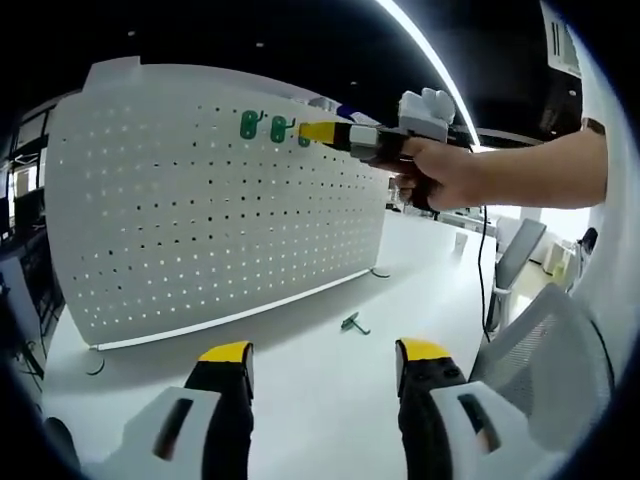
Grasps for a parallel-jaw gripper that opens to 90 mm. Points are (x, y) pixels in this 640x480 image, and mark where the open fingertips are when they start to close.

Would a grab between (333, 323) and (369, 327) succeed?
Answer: Yes

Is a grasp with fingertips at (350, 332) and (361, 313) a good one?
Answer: No

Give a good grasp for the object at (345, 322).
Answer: [[339, 320], [367, 325]]

